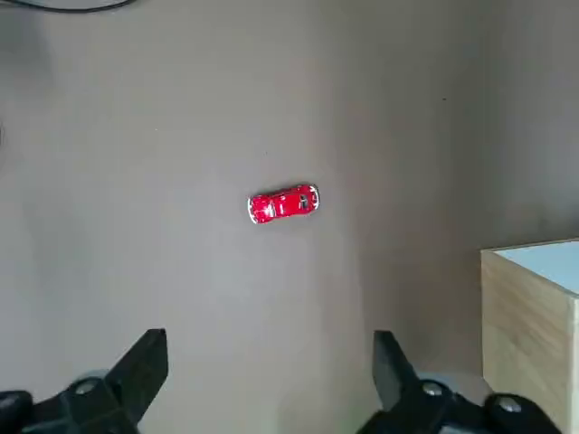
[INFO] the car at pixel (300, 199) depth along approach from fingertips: 429 mm
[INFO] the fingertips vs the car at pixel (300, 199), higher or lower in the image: lower
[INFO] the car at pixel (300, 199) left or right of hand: right
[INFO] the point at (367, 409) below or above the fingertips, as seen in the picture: below
